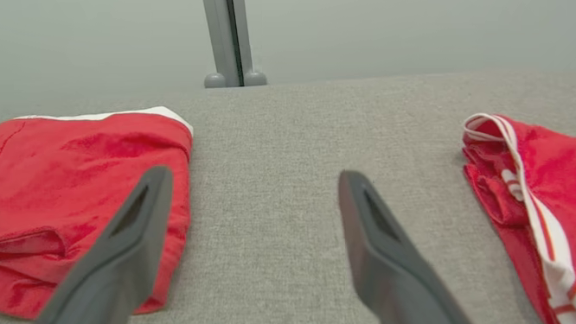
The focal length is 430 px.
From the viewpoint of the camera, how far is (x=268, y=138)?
1.157 feet

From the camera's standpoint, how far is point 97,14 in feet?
2.232

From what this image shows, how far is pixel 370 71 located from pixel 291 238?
20.59 inches

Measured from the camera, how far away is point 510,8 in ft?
2.154

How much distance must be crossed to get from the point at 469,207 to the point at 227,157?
177 millimetres

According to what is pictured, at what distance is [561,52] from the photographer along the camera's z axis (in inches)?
27.27

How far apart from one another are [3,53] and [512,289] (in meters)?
0.849

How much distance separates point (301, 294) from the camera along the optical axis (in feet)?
0.760

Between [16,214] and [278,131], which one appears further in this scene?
[278,131]

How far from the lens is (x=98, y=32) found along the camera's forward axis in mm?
698

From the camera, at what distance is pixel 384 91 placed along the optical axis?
0.418 metres

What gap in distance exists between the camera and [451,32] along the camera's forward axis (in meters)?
0.683

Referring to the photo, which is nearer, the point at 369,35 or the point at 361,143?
the point at 361,143

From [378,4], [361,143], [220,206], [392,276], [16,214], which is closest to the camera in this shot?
[392,276]

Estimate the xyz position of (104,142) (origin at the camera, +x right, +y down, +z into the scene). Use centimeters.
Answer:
(-12.9, -1.4, 28.7)

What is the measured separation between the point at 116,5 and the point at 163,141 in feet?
1.584

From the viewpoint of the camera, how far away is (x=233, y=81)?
743mm

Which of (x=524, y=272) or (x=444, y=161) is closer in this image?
(x=524, y=272)

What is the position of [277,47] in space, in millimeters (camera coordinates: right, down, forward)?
(-19, -195, 710)

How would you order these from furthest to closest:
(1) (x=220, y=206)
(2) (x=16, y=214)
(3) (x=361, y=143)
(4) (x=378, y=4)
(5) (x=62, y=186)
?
(4) (x=378, y=4), (3) (x=361, y=143), (1) (x=220, y=206), (5) (x=62, y=186), (2) (x=16, y=214)

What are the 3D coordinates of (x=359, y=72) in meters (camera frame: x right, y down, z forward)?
(0.120, -0.155, 0.730)

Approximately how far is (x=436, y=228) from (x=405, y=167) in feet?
0.197

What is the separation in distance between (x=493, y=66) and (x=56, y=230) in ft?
2.307
